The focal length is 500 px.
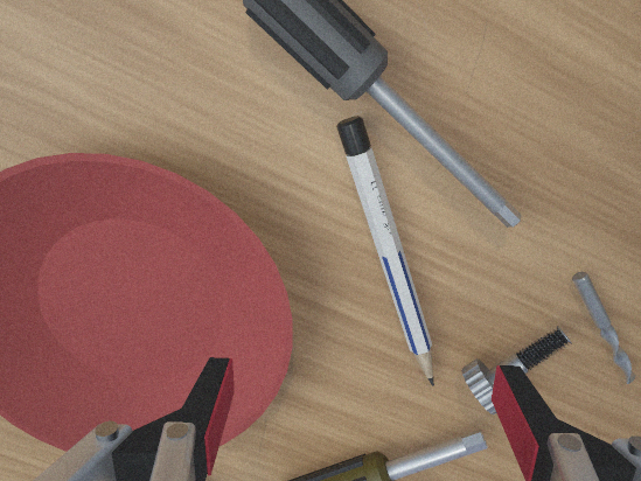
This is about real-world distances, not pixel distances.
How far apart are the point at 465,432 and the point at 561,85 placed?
0.173 m

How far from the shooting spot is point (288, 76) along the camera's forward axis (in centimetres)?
19.3

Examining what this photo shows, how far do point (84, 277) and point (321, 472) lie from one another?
0.150 metres

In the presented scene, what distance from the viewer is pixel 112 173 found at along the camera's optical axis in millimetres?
189

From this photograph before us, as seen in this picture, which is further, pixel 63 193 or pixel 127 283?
pixel 127 283

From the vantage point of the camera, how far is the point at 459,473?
271 mm

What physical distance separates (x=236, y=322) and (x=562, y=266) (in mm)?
147

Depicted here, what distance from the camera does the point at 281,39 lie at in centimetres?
17.2

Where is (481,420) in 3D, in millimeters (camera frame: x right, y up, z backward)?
(82, -91, -257)

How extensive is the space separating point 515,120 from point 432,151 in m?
0.039

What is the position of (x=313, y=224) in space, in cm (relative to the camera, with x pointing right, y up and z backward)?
(-0.3, 0.7, -21.7)

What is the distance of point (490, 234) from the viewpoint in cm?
21.7

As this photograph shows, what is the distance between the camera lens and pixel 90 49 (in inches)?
7.51

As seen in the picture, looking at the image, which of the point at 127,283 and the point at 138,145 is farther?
the point at 127,283

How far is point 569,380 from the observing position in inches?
9.70

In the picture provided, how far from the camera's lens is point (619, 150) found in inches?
7.95

